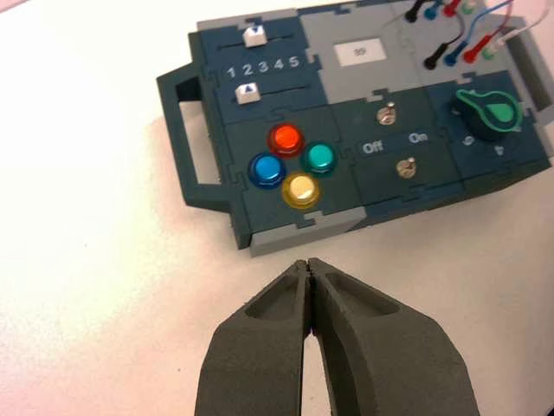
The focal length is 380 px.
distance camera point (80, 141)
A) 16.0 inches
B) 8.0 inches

A

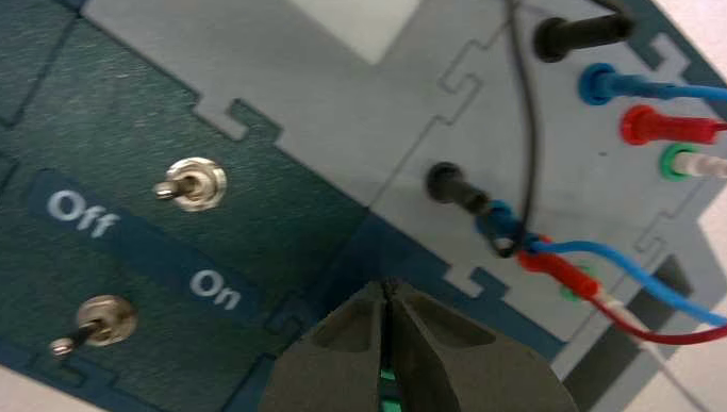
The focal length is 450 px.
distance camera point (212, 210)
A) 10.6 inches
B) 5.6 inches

B

